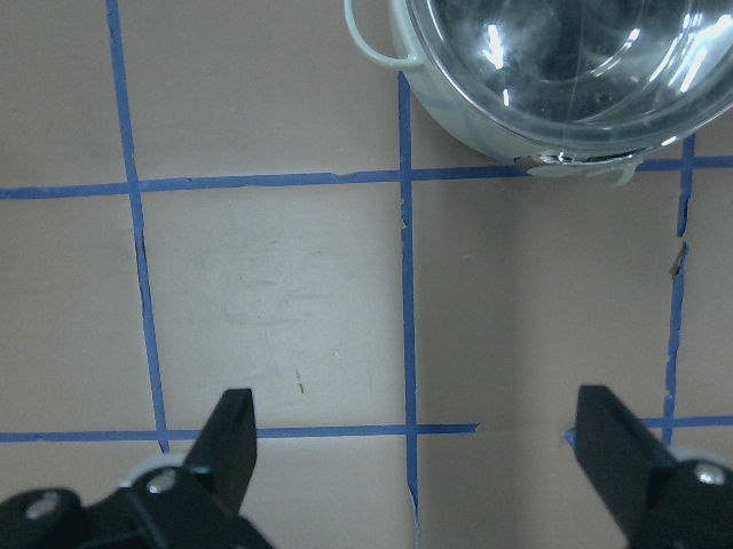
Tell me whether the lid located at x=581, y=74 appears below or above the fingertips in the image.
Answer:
above
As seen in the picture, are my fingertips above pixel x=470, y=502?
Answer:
yes
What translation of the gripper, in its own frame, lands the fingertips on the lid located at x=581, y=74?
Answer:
right by 5.2 in, then up by 5.2 in, then forward by 10.6 in
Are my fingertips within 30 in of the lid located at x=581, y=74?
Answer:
yes
